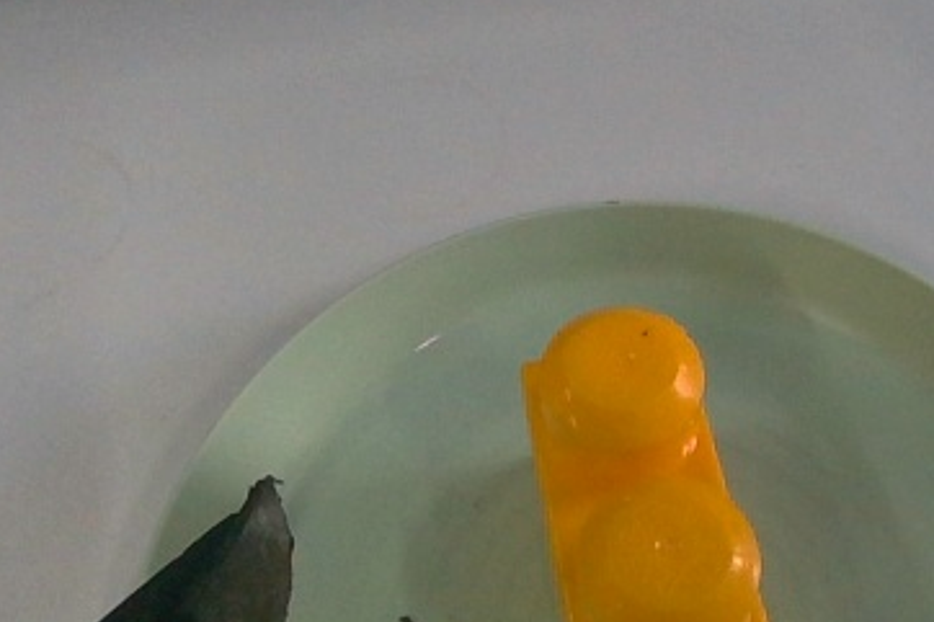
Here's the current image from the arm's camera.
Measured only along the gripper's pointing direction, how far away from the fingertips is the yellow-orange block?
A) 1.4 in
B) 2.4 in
A) 1.4 in
